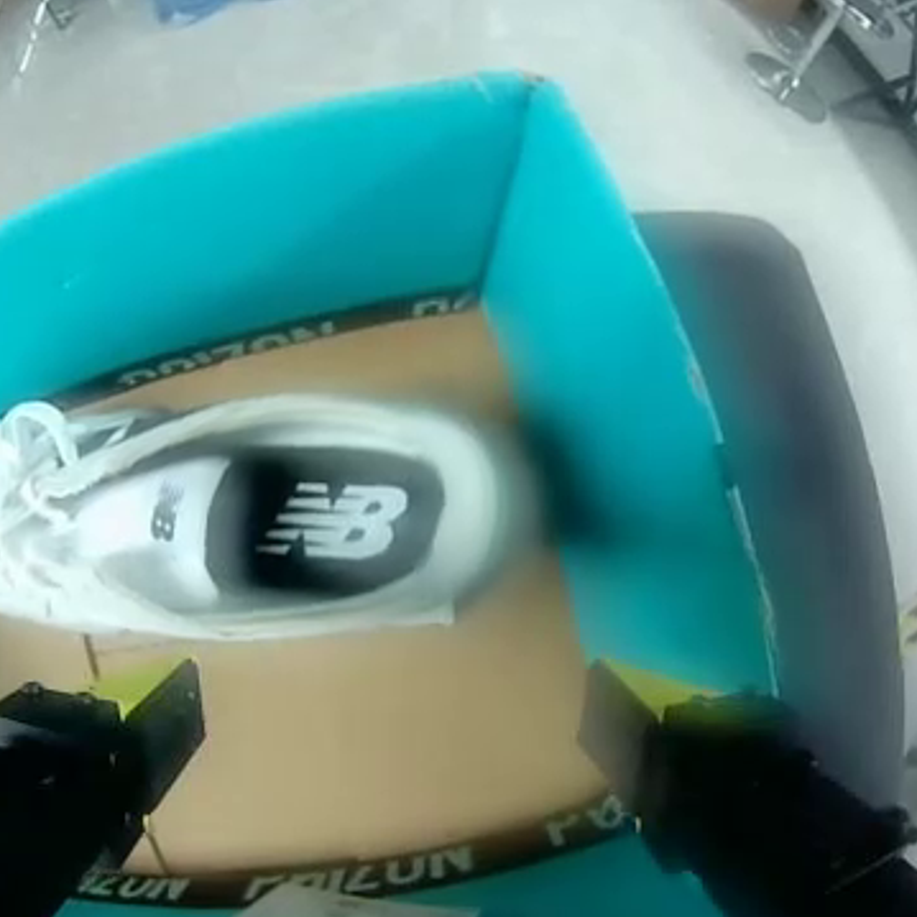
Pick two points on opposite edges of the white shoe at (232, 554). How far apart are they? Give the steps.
Physical size ≈ 7.7 cm
Edges: (232, 402), (232, 637)
Size in pixels = 637 - 402 = 235 px
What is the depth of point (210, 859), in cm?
22.8
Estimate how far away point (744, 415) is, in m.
0.269
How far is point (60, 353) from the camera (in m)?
0.207
